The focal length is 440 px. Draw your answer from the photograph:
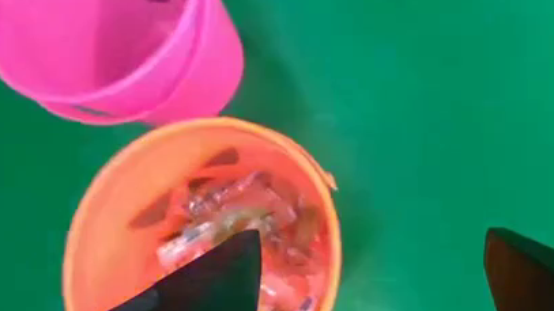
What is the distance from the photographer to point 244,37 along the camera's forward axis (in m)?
0.386

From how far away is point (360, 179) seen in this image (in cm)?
32.9

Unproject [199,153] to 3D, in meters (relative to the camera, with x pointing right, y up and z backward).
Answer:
(-0.046, 0.000, -0.276)

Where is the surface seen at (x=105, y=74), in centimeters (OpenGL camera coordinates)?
(-13.8, 6.6, -38.4)

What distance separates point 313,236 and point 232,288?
0.173 meters

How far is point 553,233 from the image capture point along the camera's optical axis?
27.8 centimetres

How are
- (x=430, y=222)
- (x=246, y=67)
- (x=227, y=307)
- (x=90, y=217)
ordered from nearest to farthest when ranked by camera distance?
1. (x=227, y=307)
2. (x=90, y=217)
3. (x=430, y=222)
4. (x=246, y=67)

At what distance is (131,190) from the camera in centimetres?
27.0

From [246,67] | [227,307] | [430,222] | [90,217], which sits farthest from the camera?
[246,67]

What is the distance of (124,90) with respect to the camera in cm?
26.8

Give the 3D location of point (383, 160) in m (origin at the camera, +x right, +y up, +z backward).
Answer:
(0.081, -0.004, -0.326)

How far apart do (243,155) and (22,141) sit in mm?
256

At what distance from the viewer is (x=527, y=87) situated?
306 mm

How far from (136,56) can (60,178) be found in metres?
0.125

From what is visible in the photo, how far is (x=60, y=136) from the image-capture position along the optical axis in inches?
16.48

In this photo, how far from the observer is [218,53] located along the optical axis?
12.35 inches

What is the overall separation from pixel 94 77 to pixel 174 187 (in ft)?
0.457

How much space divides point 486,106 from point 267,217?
18.3cm

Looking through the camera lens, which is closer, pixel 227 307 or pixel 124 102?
pixel 227 307

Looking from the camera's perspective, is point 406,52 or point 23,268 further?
point 23,268

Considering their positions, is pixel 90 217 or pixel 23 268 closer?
pixel 90 217

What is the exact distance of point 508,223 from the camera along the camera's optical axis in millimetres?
289

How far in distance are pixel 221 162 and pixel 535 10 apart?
26.1 centimetres
